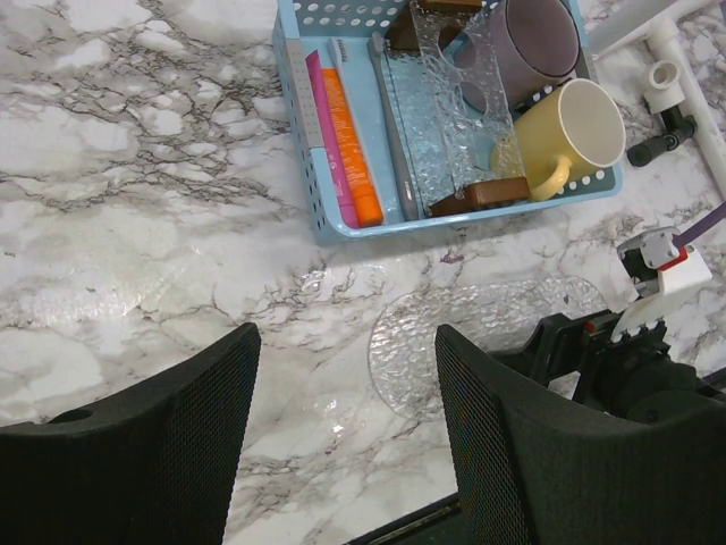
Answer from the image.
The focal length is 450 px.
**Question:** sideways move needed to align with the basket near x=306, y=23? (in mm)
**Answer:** 45 mm left

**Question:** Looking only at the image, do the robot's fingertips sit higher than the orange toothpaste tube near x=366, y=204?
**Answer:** No

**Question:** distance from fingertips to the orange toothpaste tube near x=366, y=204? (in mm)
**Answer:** Approx. 233 mm

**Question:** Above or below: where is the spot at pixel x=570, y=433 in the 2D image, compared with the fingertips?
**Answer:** Below

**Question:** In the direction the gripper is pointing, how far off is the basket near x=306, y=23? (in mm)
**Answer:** Approx. 335 mm

